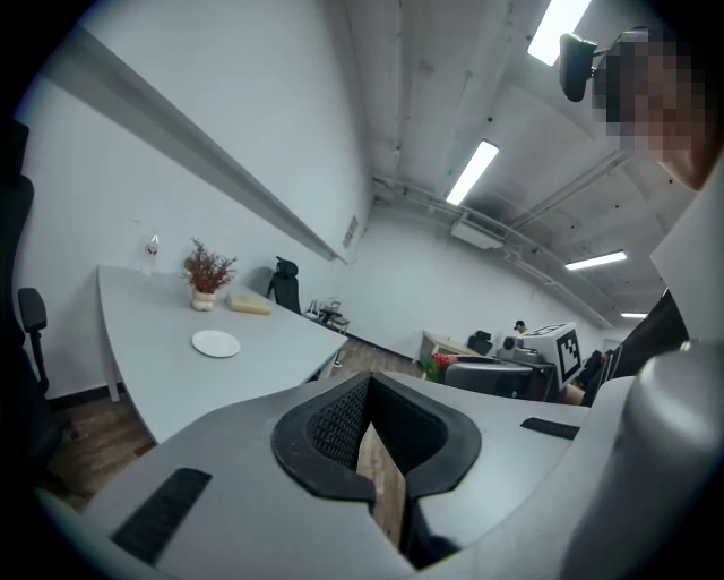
Question: the camera and the white plate near column 214, row 343 less than 0.2 metres apart? (Y/N)
Answer: N

Question: Depth to the spot at pixel column 272, row 339, please. Roughly is fine.
Answer: Seen from the camera, the spot at pixel column 272, row 339 lies at a depth of 0.6 metres.

Question: How far is the strawberry near column 439, row 365 located from the white plate near column 214, row 343? Roughly is fine.
Answer: The actual distance between the strawberry near column 439, row 365 and the white plate near column 214, row 343 is close to 0.6 metres.

Question: How far into the scene is the spot at pixel column 319, row 194, counting from the camera? Roughly is fine.
Answer: The depth of the spot at pixel column 319, row 194 is 1.6 metres.

Question: Does the strawberry near column 439, row 365 sit beyond the 0.41 metres mark from the camera? (Y/N)
Answer: N

